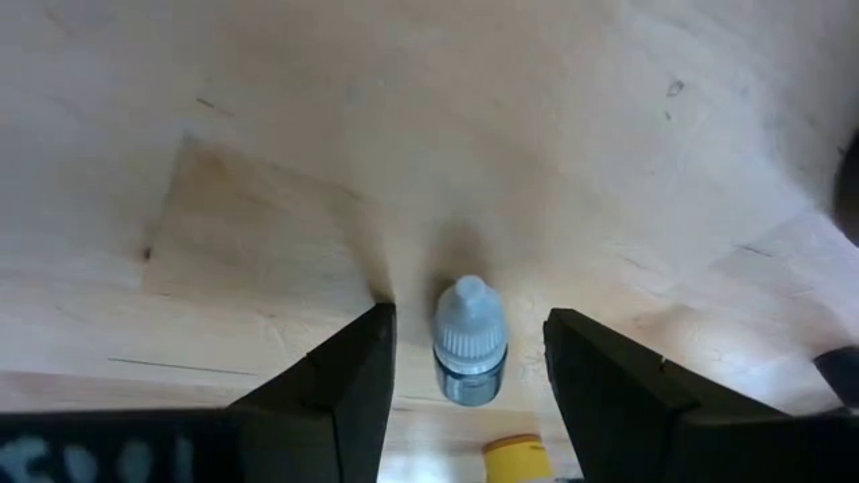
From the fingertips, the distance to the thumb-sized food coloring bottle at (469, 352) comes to 0.9 centimeters.
